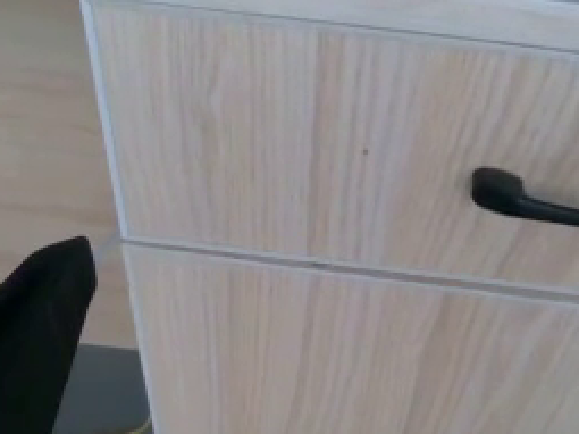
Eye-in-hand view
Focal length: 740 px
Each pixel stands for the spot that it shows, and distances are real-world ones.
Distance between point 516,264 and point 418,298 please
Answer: 5.6 centimetres
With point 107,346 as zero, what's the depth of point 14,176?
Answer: -24.0 centimetres
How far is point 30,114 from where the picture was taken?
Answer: 99.7 centimetres
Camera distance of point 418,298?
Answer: 39.7 centimetres
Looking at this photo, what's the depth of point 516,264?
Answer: 37.0 centimetres
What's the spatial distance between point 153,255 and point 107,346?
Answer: 96.2 centimetres
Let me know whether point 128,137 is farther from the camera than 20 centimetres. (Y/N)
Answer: Y
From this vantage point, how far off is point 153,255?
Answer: 40.9 centimetres
